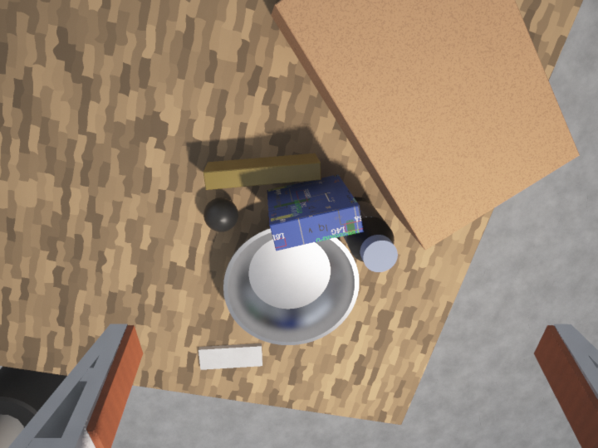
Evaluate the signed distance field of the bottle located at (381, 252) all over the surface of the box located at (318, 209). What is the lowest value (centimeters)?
0.6 cm
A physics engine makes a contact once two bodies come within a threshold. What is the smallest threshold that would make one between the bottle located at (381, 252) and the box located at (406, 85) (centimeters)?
1.4 cm
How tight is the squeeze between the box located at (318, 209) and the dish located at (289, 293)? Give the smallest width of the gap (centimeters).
0.3 cm
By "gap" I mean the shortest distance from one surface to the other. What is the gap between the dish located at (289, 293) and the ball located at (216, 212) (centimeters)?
1.8 cm
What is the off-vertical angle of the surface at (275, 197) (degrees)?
0 deg
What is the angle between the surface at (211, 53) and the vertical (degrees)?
90 deg
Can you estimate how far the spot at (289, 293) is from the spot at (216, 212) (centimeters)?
13.2 cm
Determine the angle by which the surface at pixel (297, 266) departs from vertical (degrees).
90 deg
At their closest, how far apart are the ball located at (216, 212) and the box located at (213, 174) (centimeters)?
1.7 cm
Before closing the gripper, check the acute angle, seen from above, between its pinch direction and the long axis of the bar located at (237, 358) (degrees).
0 deg
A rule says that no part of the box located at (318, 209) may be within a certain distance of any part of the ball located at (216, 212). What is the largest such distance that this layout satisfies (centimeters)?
3.3 cm
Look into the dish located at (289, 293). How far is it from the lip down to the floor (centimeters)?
3.4 cm
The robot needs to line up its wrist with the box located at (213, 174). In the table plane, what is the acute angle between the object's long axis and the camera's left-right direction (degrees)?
4 deg
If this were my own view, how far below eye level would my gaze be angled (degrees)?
69 deg
